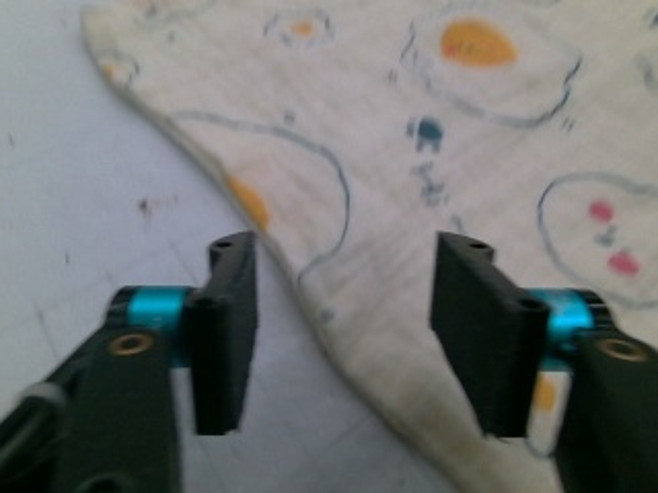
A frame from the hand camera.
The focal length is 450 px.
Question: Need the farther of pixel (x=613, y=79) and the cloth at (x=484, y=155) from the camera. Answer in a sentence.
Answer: That's pixel (x=613, y=79).

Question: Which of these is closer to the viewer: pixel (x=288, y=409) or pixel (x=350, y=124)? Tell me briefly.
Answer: Going with pixel (x=288, y=409).

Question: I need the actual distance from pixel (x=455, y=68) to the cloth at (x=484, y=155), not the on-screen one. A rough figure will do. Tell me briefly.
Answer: Just about 5 centimetres.

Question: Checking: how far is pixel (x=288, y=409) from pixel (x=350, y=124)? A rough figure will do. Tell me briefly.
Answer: Roughly 11 centimetres in a straight line.

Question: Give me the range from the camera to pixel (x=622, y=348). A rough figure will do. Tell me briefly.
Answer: Approximately 7 centimetres.

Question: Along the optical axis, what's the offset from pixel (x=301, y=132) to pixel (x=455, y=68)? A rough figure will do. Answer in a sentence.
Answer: Pixel (x=455, y=68) sits 3 centimetres further back.

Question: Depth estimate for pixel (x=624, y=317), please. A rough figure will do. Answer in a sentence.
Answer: It's about 14 centimetres away.

